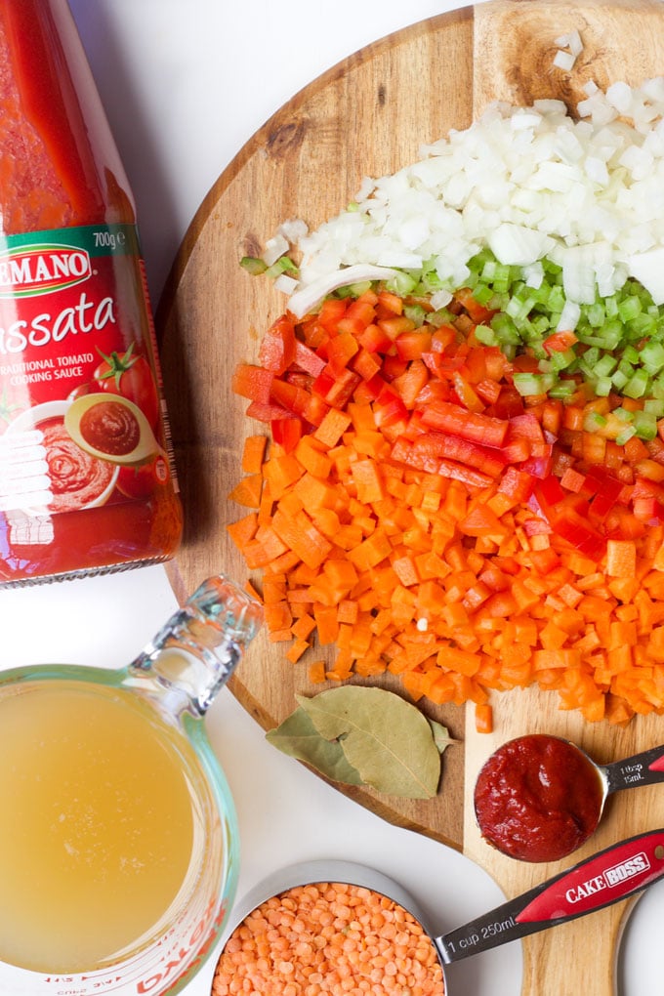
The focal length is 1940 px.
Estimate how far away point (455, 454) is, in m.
0.68
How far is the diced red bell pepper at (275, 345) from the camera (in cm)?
68.8
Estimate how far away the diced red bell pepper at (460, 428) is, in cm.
68.0
